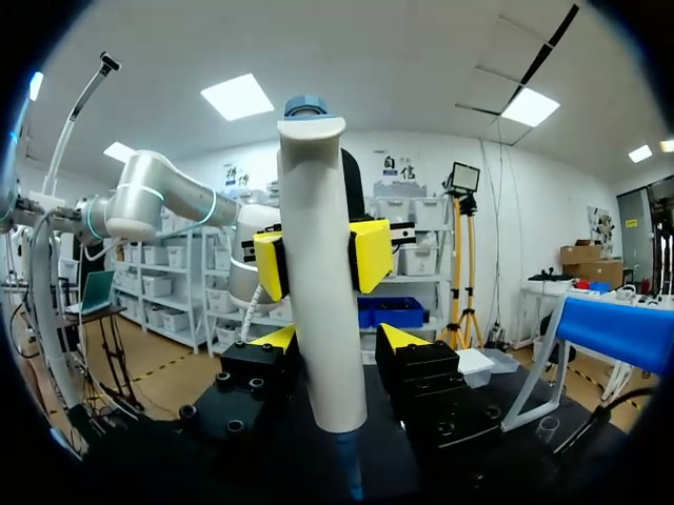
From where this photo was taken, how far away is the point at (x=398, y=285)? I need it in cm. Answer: 226.1
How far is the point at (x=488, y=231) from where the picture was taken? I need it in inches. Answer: 85.4
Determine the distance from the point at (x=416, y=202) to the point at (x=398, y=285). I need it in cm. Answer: 91.9
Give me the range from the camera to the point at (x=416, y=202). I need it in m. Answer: 1.787
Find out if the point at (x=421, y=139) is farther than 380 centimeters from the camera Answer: no
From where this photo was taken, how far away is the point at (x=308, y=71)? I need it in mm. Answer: 1426
